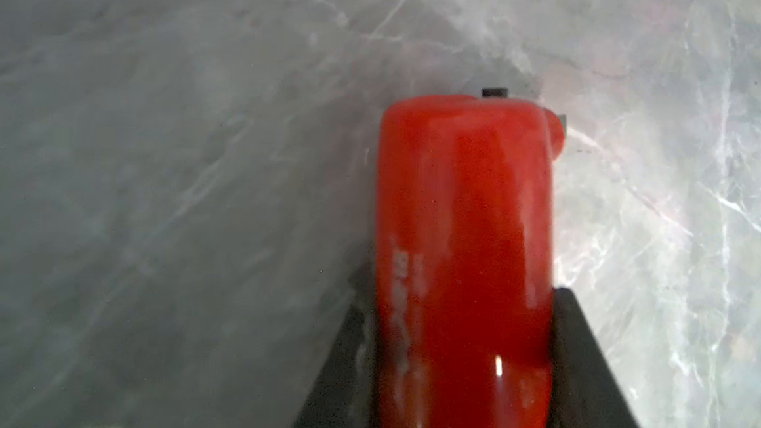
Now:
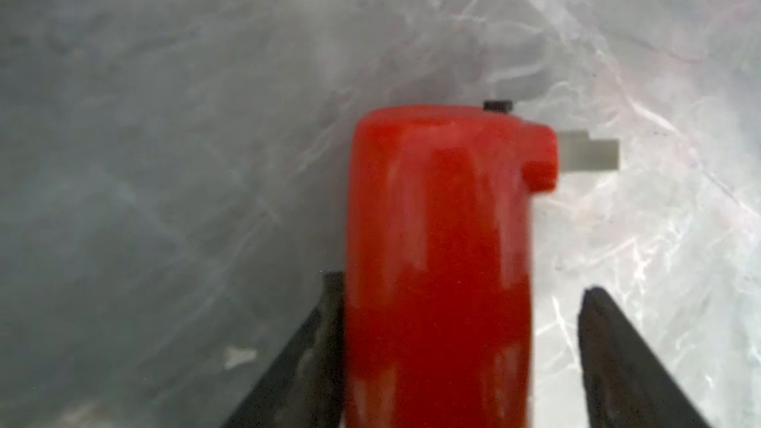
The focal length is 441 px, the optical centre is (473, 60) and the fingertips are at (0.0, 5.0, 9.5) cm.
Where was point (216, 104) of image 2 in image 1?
[67, 144]
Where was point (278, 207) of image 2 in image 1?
[151, 259]
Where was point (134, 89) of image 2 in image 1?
out of view
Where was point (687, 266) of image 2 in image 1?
[611, 281]
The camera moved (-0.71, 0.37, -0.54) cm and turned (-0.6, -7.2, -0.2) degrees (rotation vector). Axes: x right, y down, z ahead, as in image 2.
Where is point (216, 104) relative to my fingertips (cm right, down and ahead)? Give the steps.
In image 1: (67, 144)
Lens distortion: small
Corrected for the turn = (67, 144) rotated by (0.6, 7.2, 0.2) degrees = (160, 130)
Shift in x = 160 − 216 = -56 px
Pixels from centre = 160 − 473 = -313 px
Depth = (focal length × move right − pixels from centre × move ahead) ÷ shift = (441 × (-0.71) − (-313) × (-0.54)) ÷ (-56) = (-313.11 − 169.02) ÷ (-56) = -482.13 ÷ (-56) = 8.6 cm
Right of the camera = (x − centre x) × depth ÷ focal length = (216 − 473) × 8.6 ÷ 441 = -5.0 cm
Down from the camera = (y − centre y) × depth ÷ focal length = (104 − 60) × 8.6 ÷ 441 = 0.9 cm
From the fingertips = (right, down, depth) − fingertips = (-5.0, 0.9, 8.6) − (0.0, 5.0, 9.5) = (-5.0, -4.1, -0.9) cm
Between the fingers? no
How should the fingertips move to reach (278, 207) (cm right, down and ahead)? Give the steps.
In image 1: (151, 259)
Lens distortion: small
Corrected for the turn = (151, 259) rotated by (0.6, 7.2, 0.2) degrees = (230, 237)
Shift in x = 230 − 278 = -48 px
Pixels from centre = 230 − 473 = -243 px
Depth = (focal length × move right − pixels from centre × move ahead) ÷ shift = (441 × (-0.71) − (-243) × (-0.54)) ÷ (-48) = (-313.11 − 131.22) ÷ (-48) = -444.33 ÷ (-48) = 9.3 cm
Right of the camera ≈ -4.1 cm
Down from the camera ≈ 2.9 cm
From the fingertips = (right, down, depth) − fingertips = (-4.1, 2.9, 9.3) − (0.0, 5.0, 9.5) = (-4.1, -2.1, -0.2) cm
Between the fingers? no
